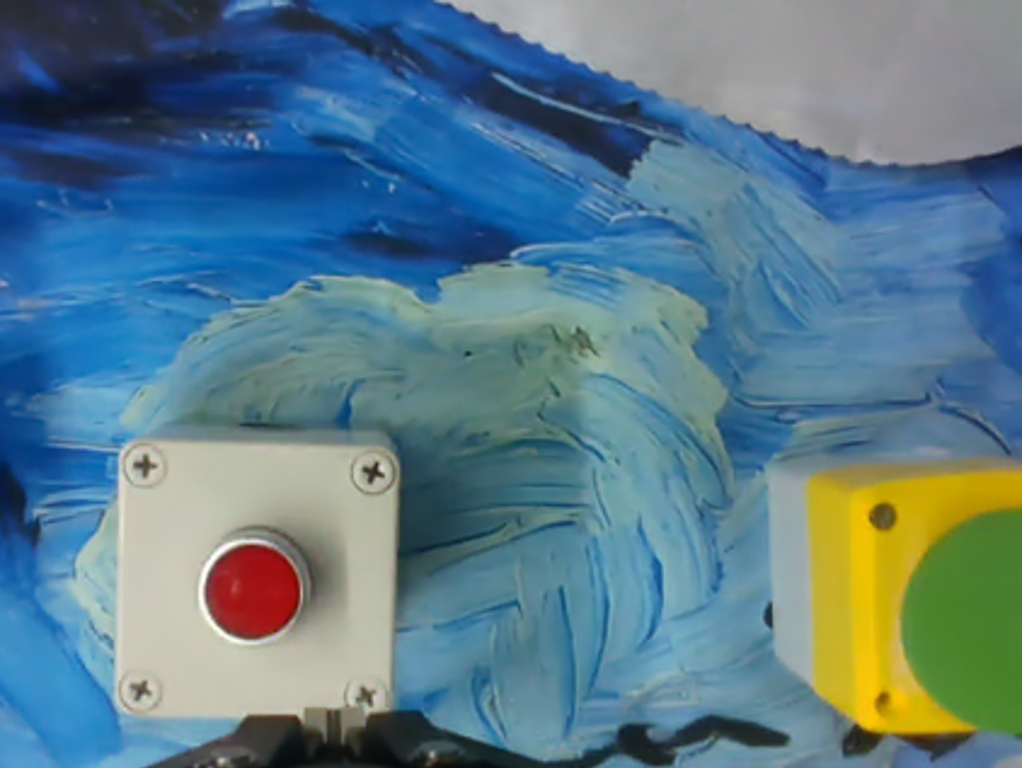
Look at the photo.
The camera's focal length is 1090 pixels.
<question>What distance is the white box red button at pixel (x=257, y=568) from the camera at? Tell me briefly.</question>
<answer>I'd estimate 10.8 inches.</answer>
